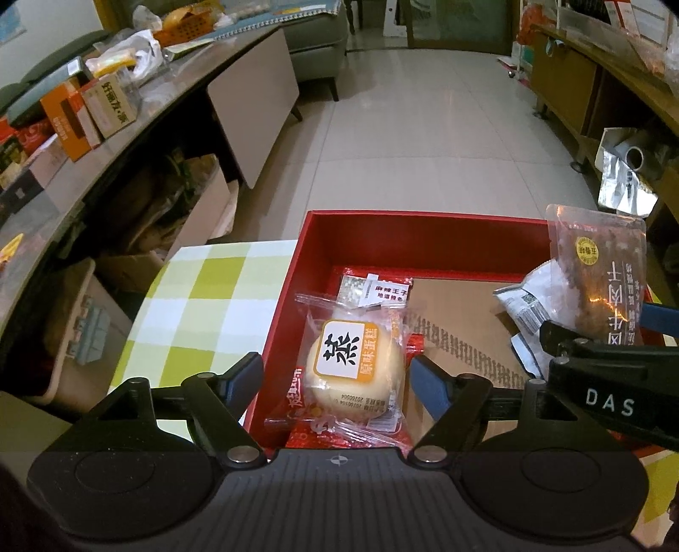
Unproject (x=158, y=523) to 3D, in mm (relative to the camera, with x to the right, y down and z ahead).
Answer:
(-30, 39, 36)

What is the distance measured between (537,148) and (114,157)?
109.4cm

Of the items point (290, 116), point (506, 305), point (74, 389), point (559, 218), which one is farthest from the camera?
point (290, 116)

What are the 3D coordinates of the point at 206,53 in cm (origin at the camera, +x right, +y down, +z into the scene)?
(-36.4, -64.4, 64.3)

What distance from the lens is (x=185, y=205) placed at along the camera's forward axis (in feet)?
1.703

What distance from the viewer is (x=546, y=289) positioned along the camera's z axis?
0.206 metres

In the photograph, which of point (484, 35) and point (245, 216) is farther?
point (484, 35)

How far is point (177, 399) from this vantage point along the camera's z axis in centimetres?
8.5

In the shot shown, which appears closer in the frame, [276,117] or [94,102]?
[94,102]

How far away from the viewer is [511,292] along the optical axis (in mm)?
216

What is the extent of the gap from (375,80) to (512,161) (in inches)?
33.34

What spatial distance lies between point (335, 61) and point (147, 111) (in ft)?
2.891

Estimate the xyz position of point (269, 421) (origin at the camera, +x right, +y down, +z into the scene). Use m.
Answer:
(-0.040, 0.078, 0.170)

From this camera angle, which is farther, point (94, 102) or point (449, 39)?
point (449, 39)

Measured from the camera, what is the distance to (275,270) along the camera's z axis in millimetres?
312

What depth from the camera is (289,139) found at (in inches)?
39.32

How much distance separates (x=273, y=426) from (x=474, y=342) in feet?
0.535

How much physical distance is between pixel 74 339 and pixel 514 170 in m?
1.022

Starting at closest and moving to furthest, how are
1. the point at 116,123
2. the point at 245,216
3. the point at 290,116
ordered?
the point at 116,123
the point at 245,216
the point at 290,116

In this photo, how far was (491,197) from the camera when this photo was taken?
707 millimetres

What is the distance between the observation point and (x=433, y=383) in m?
0.114

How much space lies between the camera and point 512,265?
0.823ft

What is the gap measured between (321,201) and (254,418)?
67.7 centimetres
